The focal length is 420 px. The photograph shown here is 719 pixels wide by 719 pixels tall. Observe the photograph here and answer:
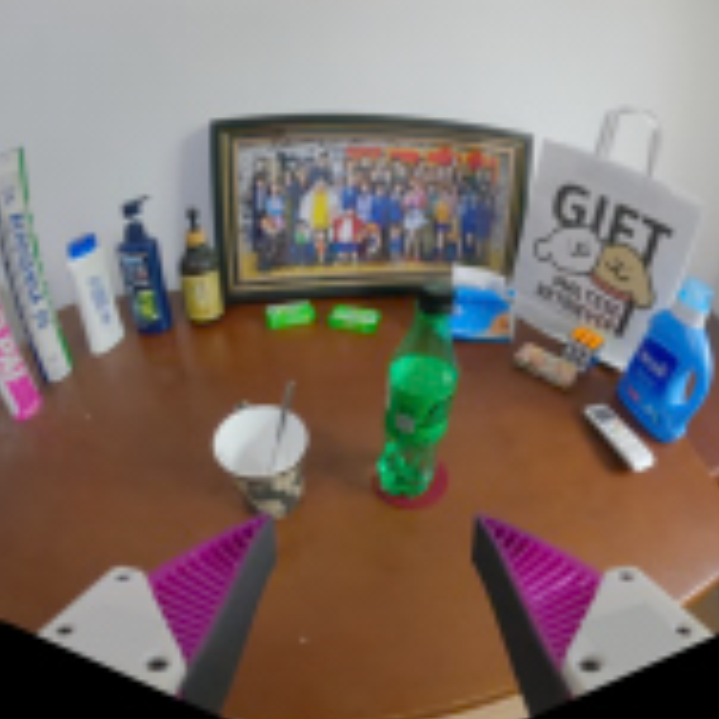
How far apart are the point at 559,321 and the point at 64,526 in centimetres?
85.5

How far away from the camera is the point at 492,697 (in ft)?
0.888

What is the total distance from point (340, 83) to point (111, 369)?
0.650m

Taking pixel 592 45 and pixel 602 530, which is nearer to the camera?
pixel 602 530

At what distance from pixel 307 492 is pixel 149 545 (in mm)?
194

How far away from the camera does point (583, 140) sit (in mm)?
760

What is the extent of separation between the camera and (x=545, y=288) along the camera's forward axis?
28.15 inches

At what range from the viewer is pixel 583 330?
65.6 cm

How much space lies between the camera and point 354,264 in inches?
31.12

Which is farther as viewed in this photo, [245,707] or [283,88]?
[283,88]

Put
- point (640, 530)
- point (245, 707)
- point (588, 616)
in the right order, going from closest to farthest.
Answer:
point (588, 616) < point (245, 707) < point (640, 530)

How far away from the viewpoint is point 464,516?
1.431 ft

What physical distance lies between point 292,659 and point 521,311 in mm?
709

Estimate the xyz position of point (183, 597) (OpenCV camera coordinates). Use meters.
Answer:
(-0.049, 0.064, 0.092)

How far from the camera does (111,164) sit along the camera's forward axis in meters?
0.645

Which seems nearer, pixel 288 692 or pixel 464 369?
pixel 288 692

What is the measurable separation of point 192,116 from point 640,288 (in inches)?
33.49

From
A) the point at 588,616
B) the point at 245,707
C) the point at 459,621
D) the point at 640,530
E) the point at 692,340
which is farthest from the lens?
the point at 692,340

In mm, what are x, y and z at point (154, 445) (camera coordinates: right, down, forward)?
(-272, 112, 497)

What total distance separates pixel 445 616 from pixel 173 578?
1.083 feet

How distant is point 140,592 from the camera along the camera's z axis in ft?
0.279

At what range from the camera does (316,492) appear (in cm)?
45.9

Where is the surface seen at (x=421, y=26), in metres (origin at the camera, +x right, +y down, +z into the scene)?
(0.108, -0.632, 0.589)
